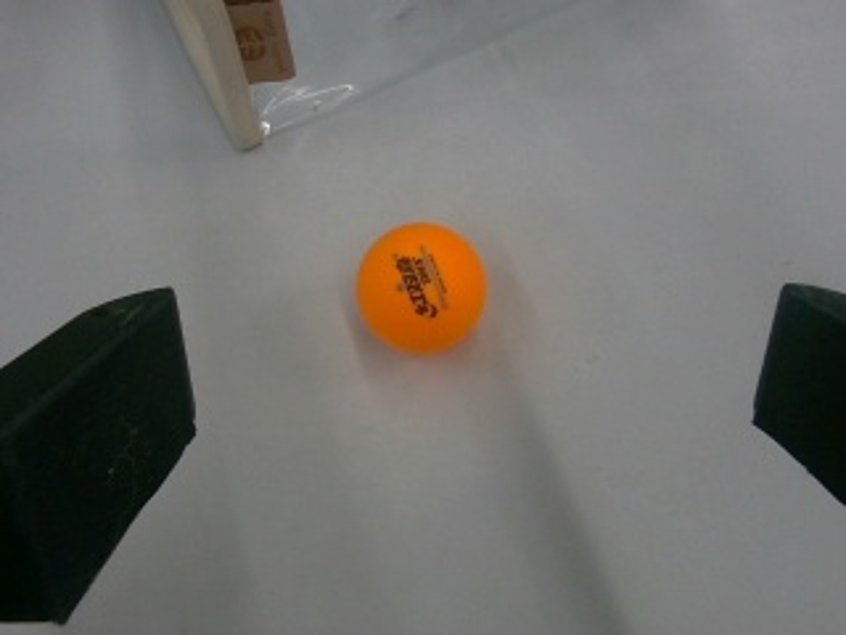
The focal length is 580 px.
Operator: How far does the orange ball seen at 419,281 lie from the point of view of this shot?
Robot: About 159 millimeters.
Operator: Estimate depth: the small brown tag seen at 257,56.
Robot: 196 millimeters, roughly.
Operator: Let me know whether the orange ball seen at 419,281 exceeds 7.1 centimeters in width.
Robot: nope
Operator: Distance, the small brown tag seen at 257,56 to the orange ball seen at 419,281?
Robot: Around 104 millimeters.
